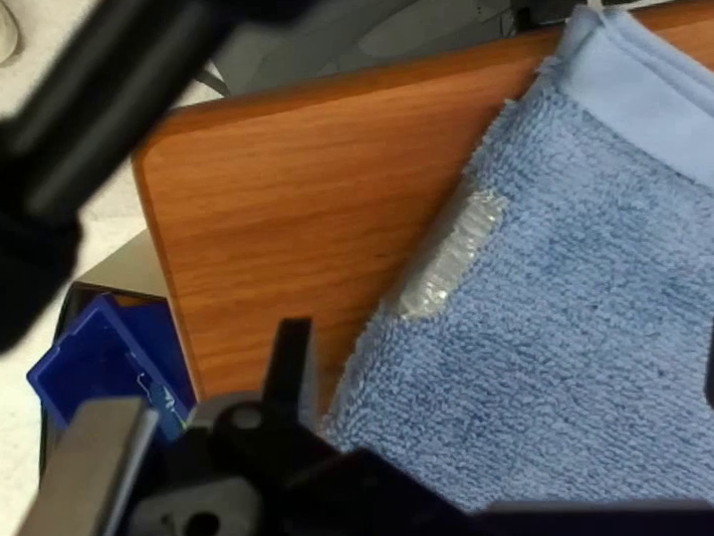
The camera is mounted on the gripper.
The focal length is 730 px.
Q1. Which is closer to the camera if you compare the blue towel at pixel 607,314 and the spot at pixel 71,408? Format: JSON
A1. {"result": "blue towel at pixel 607,314"}

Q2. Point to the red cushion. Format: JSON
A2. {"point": null}

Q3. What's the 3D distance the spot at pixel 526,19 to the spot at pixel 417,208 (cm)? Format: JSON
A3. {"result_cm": 11.8}

